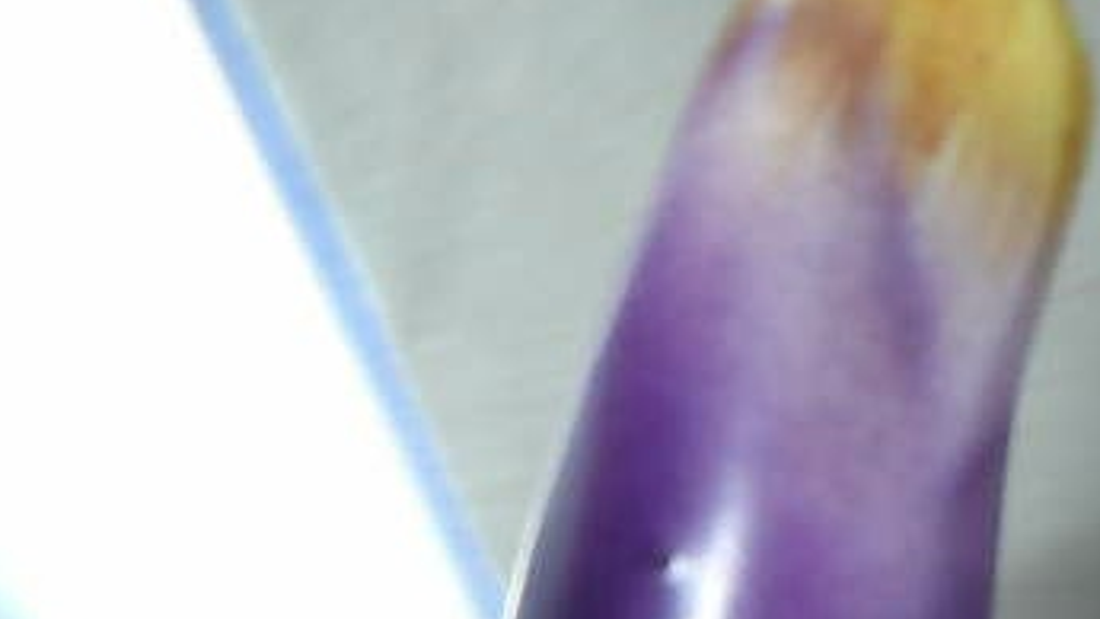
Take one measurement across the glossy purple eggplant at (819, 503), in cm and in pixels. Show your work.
Physical size: about 3.0 cm
Edges: (561, 465), (1000, 530)
Size in the image = sqrt((1000 - 561)^2 + (530 - 465)^2) = 444 px
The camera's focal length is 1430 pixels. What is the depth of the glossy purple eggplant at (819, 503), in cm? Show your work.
Distance from the camera = focal length * physical size / size in the image = 1430 * 3.0 / 444 = 9.7 cm
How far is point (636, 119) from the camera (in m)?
0.300
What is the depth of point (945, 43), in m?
0.097
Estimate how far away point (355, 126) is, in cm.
31.0
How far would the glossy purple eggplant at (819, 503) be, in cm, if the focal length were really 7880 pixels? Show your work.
Distance from the camera = focal length * physical size / size in the image = 7880 * 3.0 / 444 = 53.2 cm
